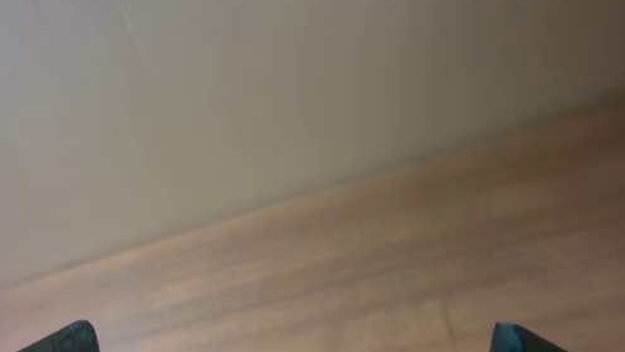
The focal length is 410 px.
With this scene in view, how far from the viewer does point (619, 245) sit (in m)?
0.381

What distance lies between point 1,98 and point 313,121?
0.464 metres

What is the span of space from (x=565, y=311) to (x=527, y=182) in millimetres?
202

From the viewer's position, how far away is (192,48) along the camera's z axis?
577 mm

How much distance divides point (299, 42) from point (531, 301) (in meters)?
0.424

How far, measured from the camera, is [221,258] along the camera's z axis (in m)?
0.583

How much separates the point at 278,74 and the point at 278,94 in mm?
29

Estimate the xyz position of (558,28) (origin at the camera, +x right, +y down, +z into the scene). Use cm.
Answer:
(33.7, -20.2, 58.0)

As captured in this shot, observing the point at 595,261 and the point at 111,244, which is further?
the point at 111,244

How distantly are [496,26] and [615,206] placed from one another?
28.7 cm

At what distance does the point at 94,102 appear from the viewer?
60.4 cm

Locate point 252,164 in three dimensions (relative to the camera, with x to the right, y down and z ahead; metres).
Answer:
(-0.097, -0.018, 0.658)

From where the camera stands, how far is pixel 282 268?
51.6cm

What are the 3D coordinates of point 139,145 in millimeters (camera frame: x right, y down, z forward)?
(-272, -47, 637)

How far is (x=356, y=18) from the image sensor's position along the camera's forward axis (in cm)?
56.8

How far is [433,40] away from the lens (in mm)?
583

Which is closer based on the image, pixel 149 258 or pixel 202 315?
pixel 202 315

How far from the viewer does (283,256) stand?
53.7cm

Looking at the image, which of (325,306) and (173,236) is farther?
(173,236)

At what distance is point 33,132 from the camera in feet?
2.039

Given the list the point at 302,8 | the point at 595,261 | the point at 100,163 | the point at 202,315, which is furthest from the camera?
the point at 100,163

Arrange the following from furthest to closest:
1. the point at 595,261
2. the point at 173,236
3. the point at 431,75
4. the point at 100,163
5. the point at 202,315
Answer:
the point at 173,236 > the point at 100,163 > the point at 431,75 > the point at 202,315 > the point at 595,261

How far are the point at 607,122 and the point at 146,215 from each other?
703 mm
